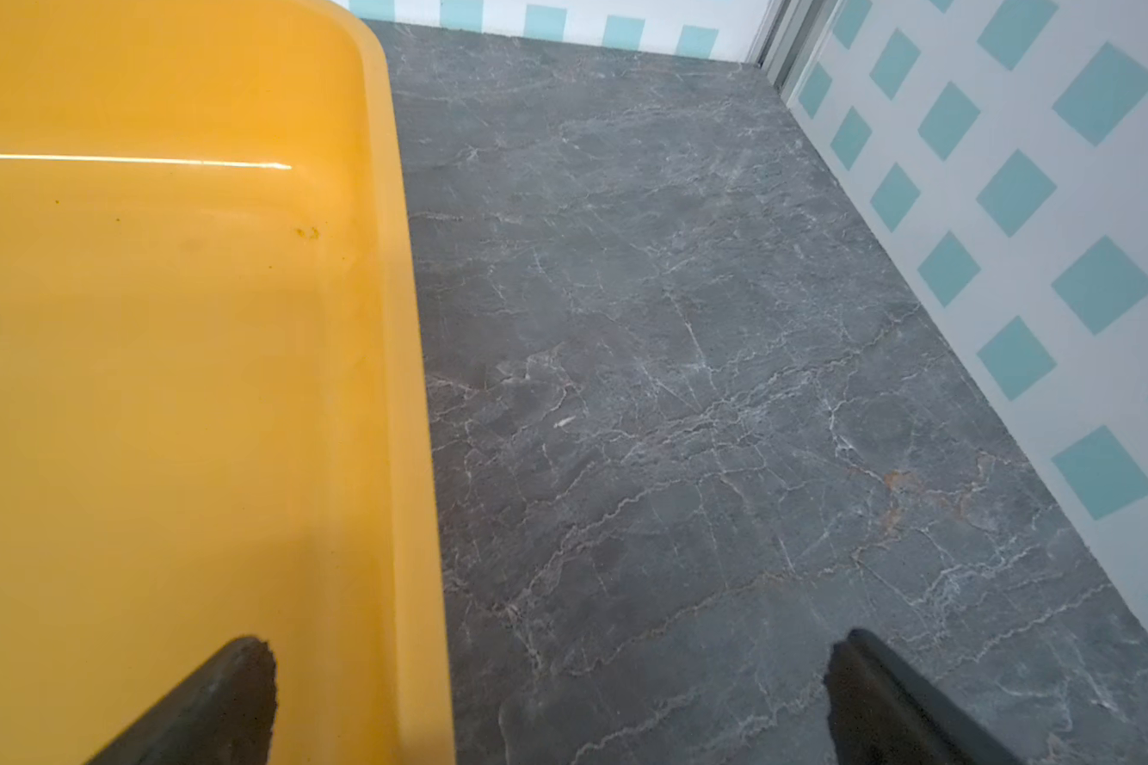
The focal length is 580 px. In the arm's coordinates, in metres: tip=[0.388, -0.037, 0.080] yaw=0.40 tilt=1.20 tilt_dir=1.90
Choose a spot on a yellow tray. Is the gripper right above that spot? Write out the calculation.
Yellow tray: at (83, 435)
Going straight down, the gripper lands at: (505, 761)
Offset right in the image ≈ -0.129 m
Offset up in the image ≈ 0.069 m
Image right, in the arm's axes = (cos(yaw), sin(yaw)) = (cos(0.40), sin(0.40)) = (0.921, 0.389)
Image up, in the arm's axes = (-sin(yaw), cos(yaw)) = (-0.389, 0.921)
Move = offset right * image right + offset up * image up = -0.129 * (0.921, 0.389) + 0.069 * (-0.389, 0.921) = (-0.146, 0.013) m
New position = tip + move = (0.388, -0.037) + (-0.146, 0.013) = (0.242, -0.024) m
Length of the move = sqrt((-0.146)^2 + 0.013^2) = 0.147 m
Lined up (within 0.02 m)? 0.147 >= 0.02, so no
